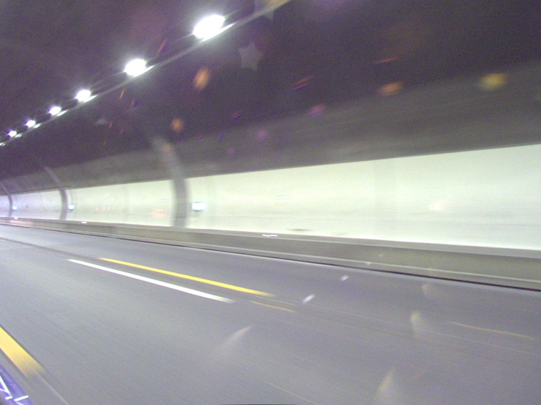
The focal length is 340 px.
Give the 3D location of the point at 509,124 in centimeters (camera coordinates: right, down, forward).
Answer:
(677, -215, 973)

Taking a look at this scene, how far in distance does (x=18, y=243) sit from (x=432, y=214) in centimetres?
2000

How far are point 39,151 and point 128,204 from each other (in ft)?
34.4

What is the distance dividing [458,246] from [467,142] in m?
3.19

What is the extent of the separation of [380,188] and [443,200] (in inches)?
84.6

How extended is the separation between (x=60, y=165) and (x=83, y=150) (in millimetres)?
6167

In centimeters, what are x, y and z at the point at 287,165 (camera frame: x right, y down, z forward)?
(76, -159, 1500)

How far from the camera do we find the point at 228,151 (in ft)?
54.1

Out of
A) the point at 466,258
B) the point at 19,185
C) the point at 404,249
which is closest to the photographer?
the point at 466,258

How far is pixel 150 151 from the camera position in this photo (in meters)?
20.1

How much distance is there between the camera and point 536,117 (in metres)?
9.34

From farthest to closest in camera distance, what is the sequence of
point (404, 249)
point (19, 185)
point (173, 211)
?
point (19, 185) → point (173, 211) → point (404, 249)

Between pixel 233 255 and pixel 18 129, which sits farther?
pixel 18 129

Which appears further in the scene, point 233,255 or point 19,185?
point 19,185

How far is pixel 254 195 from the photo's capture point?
1675 centimetres

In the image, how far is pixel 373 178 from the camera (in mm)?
12810

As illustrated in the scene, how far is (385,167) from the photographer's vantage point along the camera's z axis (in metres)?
12.4

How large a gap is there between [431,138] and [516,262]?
432 cm

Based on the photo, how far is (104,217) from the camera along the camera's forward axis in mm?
27470

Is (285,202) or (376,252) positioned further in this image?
(285,202)

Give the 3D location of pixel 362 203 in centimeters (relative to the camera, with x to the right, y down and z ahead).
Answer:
(359, 2, 1321)

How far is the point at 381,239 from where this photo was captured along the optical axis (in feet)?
41.3

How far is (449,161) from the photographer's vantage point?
1107 cm
